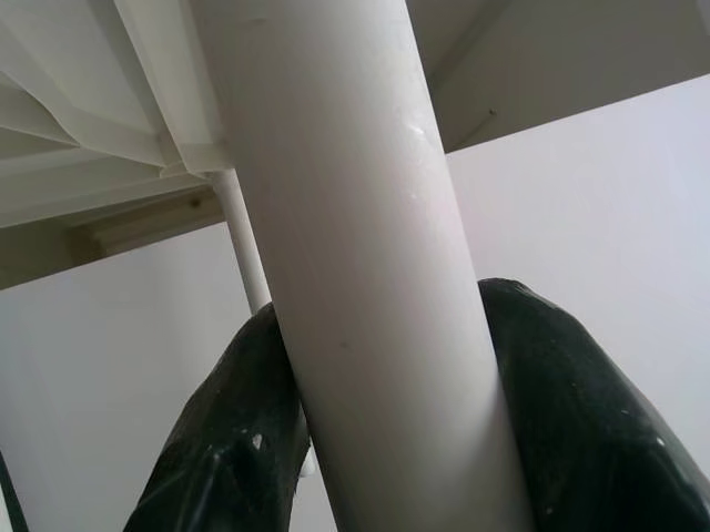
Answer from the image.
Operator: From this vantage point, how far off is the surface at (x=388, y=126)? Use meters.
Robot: Roughly 0.065 meters.
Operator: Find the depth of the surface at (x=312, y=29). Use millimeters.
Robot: About 62 millimeters from the camera.
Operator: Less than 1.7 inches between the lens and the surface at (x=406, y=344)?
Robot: No
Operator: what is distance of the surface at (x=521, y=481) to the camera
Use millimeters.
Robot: I'd estimate 66 millimeters.
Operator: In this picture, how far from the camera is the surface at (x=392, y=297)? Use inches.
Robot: About 2.5 inches from the camera.
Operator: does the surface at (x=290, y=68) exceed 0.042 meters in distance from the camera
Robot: Yes
